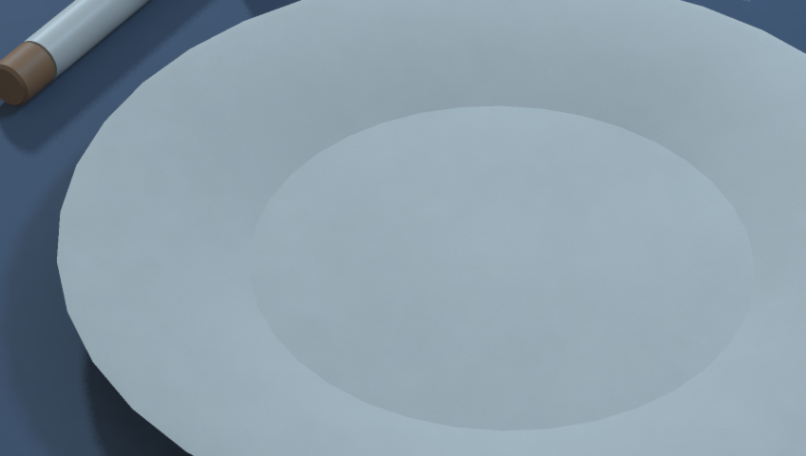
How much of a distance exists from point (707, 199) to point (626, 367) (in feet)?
0.25

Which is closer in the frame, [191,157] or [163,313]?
[163,313]

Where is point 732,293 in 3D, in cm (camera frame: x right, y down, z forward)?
(8.8, 1.7, 71.2)

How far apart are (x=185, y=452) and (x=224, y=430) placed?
0.02 meters

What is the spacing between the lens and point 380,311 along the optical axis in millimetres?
706

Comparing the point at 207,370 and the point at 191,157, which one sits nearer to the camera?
the point at 207,370

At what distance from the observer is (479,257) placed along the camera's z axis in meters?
0.72

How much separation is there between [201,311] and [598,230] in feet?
0.38

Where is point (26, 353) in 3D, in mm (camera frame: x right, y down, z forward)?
(-99, 33, 698)

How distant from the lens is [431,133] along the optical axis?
0.77 metres

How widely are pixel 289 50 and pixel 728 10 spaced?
0.463ft

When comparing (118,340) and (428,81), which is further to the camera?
(428,81)

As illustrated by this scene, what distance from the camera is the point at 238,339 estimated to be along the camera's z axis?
0.69 metres

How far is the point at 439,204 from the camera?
29.17 inches

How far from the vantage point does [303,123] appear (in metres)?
0.76

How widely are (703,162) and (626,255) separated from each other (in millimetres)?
47

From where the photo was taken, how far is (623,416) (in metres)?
0.67

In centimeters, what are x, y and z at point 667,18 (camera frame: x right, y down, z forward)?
(7.9, -6.3, 79.2)

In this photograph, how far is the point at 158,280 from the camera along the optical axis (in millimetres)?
704

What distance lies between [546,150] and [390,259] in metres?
0.07

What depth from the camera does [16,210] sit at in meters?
0.74
